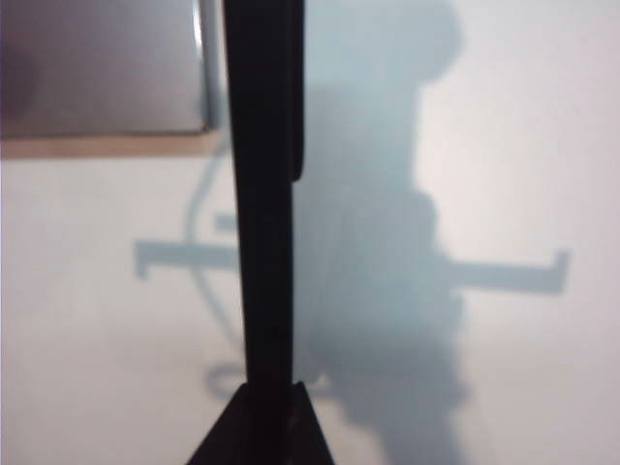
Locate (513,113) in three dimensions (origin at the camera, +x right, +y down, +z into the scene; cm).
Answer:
(7.7, -4.5, 17.1)

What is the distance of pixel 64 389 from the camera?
23.1cm

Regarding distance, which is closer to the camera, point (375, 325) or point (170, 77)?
point (170, 77)

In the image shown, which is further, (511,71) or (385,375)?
(385,375)

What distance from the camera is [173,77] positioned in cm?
17.3

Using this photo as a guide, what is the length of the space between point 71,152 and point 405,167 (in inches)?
5.94

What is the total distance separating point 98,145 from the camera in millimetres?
199

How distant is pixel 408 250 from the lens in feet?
0.616

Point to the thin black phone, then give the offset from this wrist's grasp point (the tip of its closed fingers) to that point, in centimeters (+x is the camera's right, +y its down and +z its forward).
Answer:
[262,194], offset (0.1, -4.3, -3.0)

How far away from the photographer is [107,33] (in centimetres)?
17.4

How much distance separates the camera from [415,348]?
0.196 meters

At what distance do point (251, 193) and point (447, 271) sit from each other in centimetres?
13.9

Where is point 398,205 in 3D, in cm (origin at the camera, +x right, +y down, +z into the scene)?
(3.5, -1.1, 18.5)

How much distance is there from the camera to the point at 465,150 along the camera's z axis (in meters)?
0.176

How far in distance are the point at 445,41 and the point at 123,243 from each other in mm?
165

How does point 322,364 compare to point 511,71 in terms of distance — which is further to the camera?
point 322,364

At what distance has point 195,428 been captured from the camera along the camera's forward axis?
22.3 cm

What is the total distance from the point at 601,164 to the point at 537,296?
5.7cm
